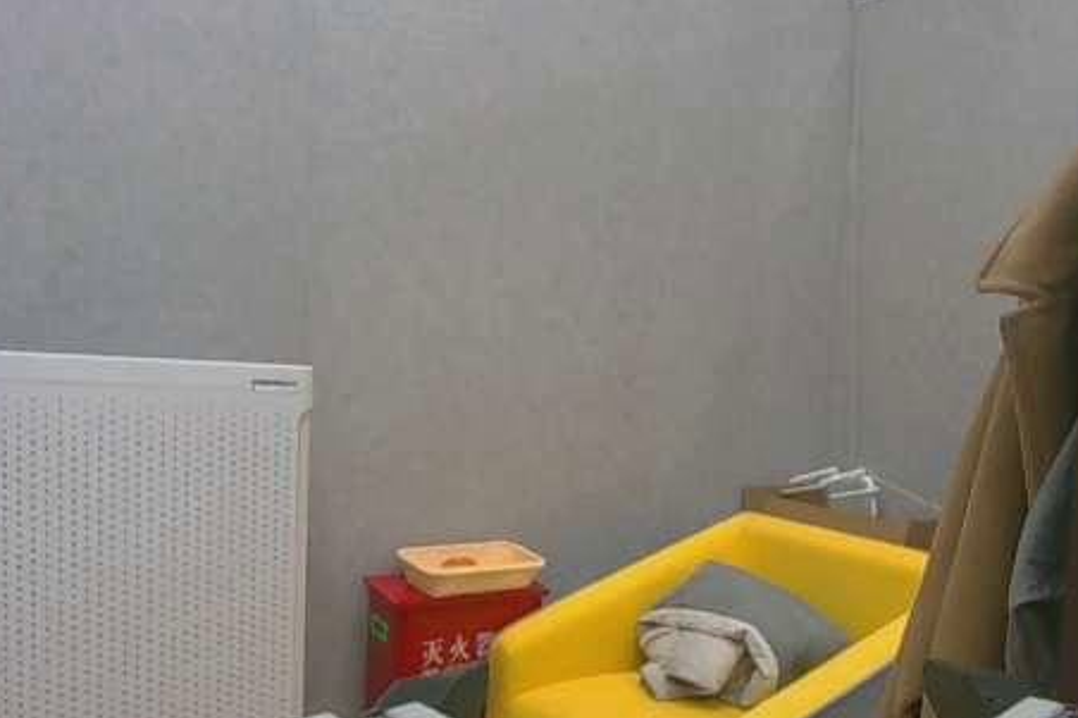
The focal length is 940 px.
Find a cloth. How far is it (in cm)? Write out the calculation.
Location: (733, 635)
Endpoints: (649, 690), (790, 596)
Size in the image = √((790 - 649)² + (690 - 596)²) = 169 px
Actual size ≈ 35.6 cm
Depth = focal length × actual size / size in the image = 940 × 35.6 / 169 = 198.0 cm
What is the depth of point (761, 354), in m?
2.687
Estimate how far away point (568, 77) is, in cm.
224.1
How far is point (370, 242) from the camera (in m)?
2.014
